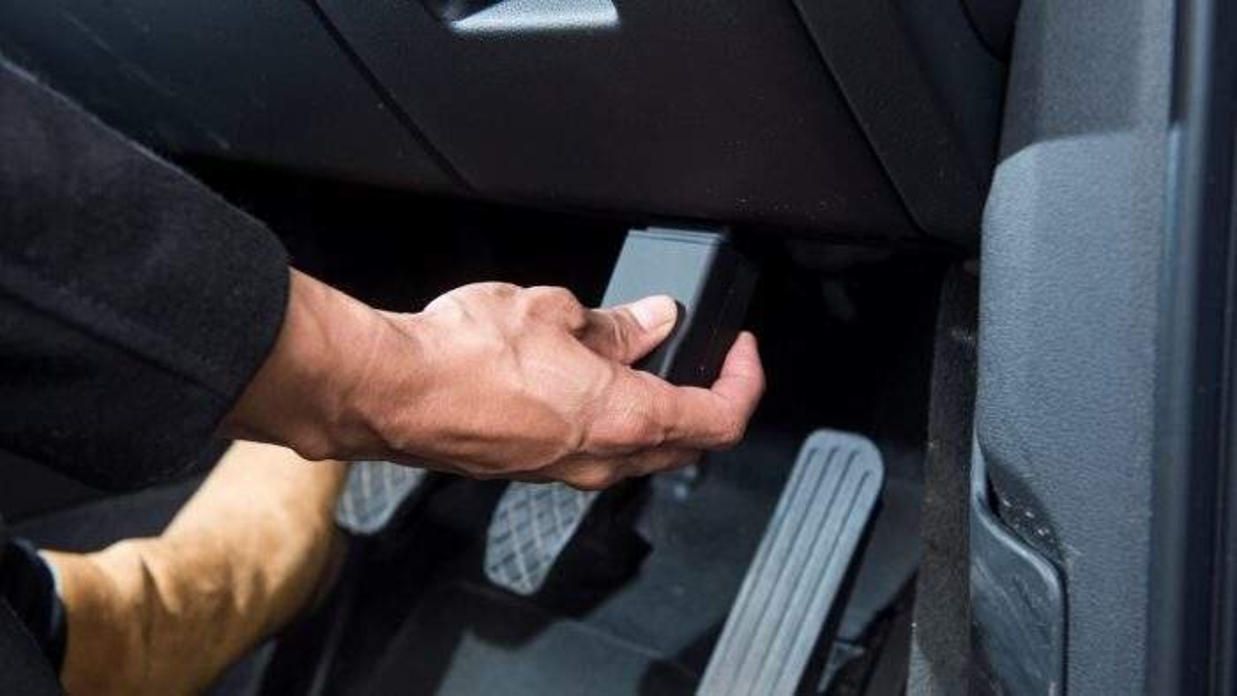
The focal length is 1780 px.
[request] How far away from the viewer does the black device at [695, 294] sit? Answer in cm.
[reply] Roughly 64.0 cm from the viewpoint.
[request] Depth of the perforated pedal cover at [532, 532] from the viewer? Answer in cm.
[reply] 83.3 cm from the camera.
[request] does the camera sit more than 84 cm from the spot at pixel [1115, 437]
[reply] no
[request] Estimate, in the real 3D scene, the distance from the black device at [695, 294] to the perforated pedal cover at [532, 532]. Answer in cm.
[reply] ~23.0 cm
